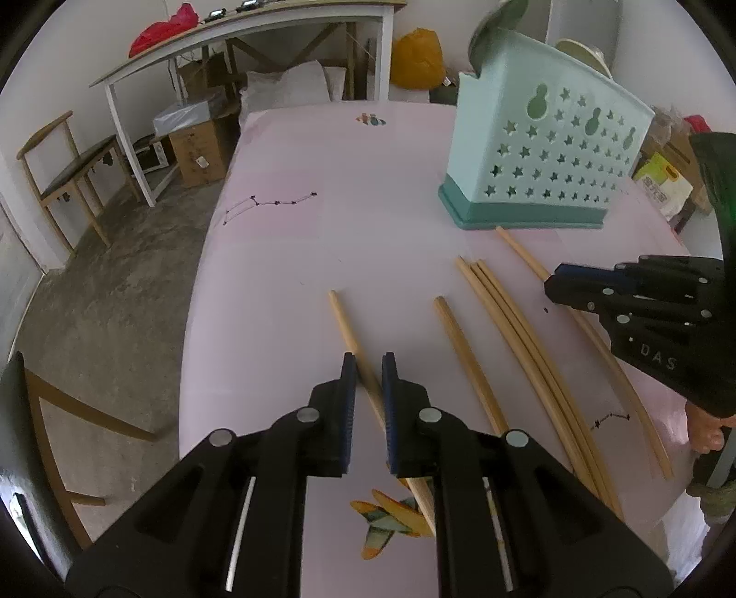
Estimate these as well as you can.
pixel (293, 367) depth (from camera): 5.1 inches
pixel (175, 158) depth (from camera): 50.3 inches
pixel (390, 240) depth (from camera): 7.2 inches
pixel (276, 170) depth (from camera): 9.5 inches
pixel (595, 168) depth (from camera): 6.3 inches
